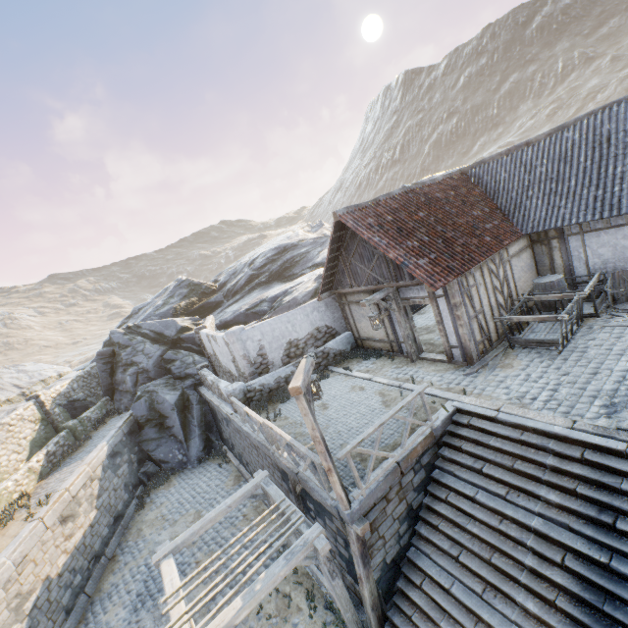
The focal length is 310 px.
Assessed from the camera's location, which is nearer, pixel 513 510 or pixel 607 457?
pixel 607 457

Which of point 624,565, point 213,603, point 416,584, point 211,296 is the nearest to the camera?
point 624,565

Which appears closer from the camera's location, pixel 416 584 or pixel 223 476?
pixel 416 584

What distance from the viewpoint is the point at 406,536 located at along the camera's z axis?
7484 mm

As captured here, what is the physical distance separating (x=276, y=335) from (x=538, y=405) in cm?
934

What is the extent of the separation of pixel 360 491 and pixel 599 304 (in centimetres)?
981

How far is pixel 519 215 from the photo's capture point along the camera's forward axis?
38.2 feet

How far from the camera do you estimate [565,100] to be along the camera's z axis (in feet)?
198

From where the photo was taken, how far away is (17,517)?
11.4m

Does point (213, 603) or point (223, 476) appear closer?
point (213, 603)

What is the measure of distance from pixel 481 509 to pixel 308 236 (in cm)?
2622

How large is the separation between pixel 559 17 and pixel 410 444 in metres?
112

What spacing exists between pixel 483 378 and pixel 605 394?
2.68m

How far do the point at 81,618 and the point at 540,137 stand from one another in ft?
76.0

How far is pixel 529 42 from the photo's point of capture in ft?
251

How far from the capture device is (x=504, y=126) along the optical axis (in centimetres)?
7325

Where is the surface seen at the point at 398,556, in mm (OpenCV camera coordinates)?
(1983, 5674, 7336)

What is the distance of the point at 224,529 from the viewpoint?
11766mm

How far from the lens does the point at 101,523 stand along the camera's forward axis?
12891 mm

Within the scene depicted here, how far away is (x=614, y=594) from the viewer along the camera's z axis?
4.92 metres

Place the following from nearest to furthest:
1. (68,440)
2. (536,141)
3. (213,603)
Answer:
1. (213,603)
2. (536,141)
3. (68,440)

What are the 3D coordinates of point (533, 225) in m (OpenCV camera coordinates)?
(7.76, -3.14, 11.11)

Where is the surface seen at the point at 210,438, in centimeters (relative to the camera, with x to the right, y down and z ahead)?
(-574, 689, 1742)
